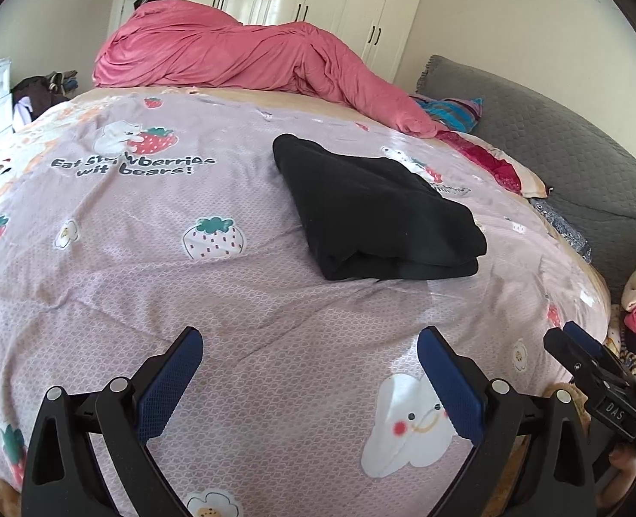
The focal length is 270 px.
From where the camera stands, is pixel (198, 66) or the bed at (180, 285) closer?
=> the bed at (180, 285)
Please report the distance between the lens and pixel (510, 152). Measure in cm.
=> 112.7 centimeters
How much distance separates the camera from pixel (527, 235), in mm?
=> 455 millimeters
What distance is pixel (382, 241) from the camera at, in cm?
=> 20.9 centimeters
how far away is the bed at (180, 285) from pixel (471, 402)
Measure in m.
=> 0.183 meters
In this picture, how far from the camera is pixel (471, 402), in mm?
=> 62 millimeters
